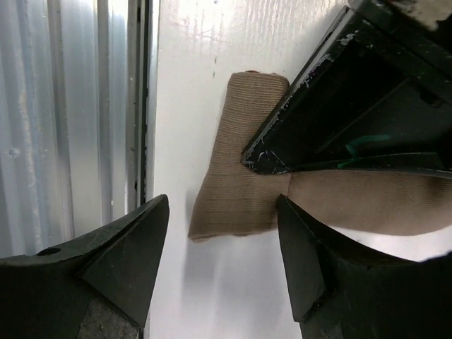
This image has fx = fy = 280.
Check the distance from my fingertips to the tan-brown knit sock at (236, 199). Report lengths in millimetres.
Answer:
14mm
